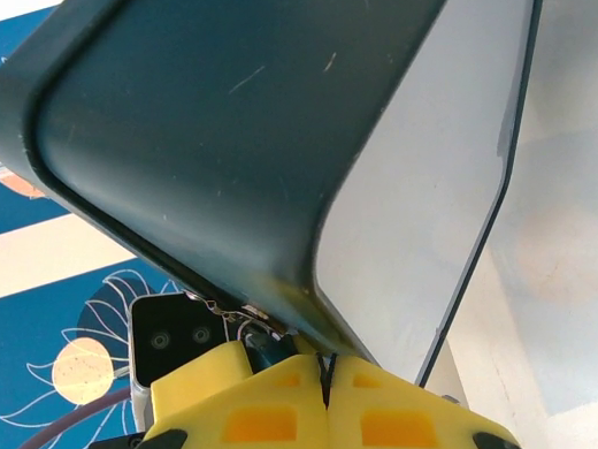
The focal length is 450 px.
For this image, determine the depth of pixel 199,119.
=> 6.9 cm
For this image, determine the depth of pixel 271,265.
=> 6.1 cm
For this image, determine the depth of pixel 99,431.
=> 72.7 cm
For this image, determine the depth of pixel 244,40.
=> 7.3 cm
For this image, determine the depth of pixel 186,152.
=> 6.7 cm
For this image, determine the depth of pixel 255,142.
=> 6.4 cm
